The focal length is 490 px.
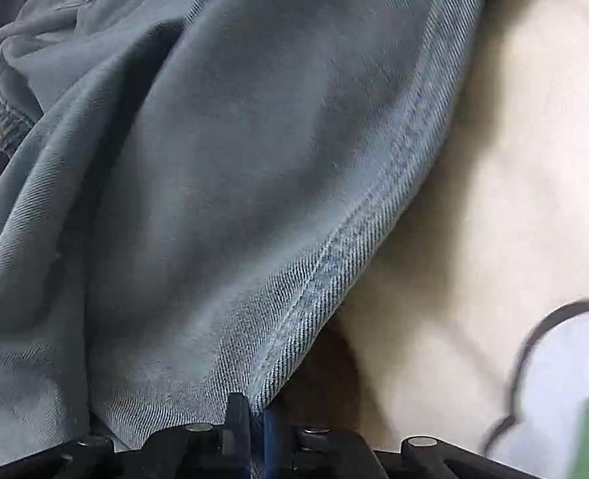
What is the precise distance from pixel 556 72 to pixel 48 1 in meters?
0.407

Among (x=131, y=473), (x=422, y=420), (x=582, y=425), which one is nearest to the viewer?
(x=131, y=473)

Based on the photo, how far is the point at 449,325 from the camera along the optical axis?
6.49 inches

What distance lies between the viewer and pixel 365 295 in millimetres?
189

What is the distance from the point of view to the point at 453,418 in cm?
15.1

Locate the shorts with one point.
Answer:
(210, 157)

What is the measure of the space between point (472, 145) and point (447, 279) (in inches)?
2.10

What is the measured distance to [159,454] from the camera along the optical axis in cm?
8.2

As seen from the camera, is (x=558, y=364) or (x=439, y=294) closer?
(x=558, y=364)

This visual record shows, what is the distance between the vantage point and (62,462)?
0.250 feet

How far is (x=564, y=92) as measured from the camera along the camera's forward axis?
0.535 ft

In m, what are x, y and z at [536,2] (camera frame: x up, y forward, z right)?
(0.105, 0.179, 0.105)

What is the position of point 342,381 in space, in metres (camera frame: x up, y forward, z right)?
(-0.054, 0.183, 0.019)

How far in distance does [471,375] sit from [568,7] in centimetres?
15.6

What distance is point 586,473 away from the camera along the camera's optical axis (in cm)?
11.6

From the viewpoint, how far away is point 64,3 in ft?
1.176

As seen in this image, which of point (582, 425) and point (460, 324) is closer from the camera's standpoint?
point (582, 425)

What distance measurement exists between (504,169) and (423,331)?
67 mm
